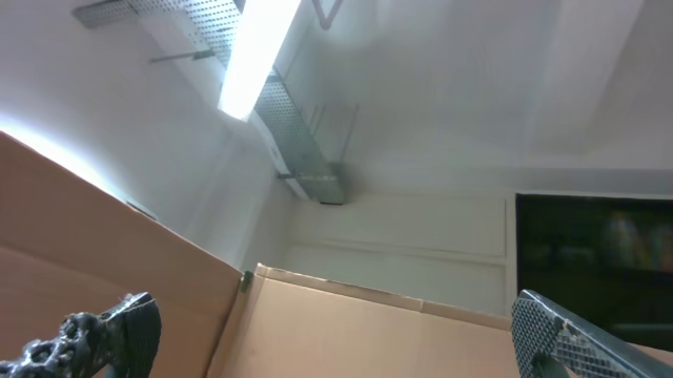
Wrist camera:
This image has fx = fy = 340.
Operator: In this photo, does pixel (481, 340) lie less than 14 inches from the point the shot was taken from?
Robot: No.
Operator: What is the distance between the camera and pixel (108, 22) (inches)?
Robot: 74.1 inches or so.
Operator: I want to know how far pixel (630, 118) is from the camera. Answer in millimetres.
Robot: Somewhere near 1980 millimetres.
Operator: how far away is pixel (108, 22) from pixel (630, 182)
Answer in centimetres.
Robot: I get 345.4 centimetres.
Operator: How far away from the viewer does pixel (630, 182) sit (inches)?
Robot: Looks like 92.1 inches.
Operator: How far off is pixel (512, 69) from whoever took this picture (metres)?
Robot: 1.964 metres from the camera.
